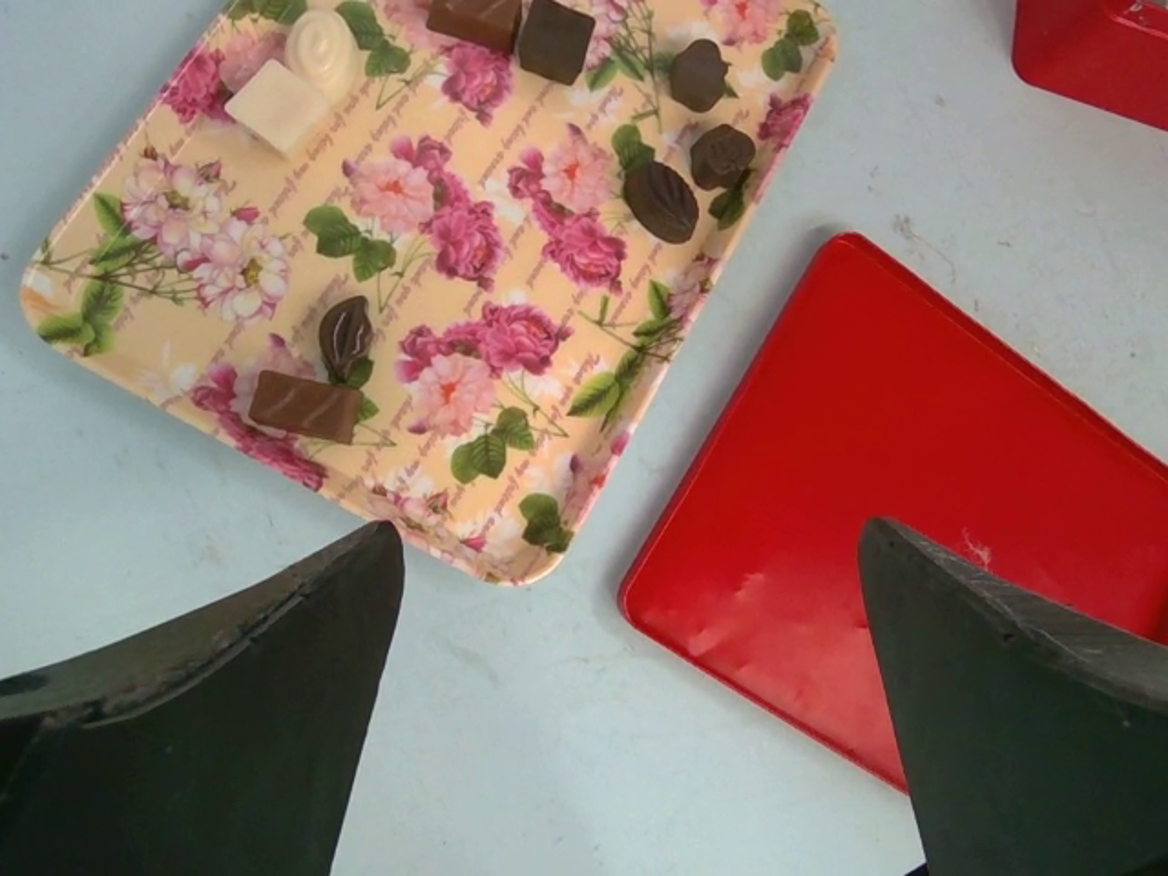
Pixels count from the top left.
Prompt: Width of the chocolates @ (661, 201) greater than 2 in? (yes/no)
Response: No.

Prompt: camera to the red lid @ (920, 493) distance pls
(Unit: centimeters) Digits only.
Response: 36

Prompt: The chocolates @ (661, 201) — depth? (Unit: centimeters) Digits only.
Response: 33

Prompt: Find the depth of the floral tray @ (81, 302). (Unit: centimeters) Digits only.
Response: 28

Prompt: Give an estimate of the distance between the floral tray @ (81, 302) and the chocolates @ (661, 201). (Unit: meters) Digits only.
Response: 0.22

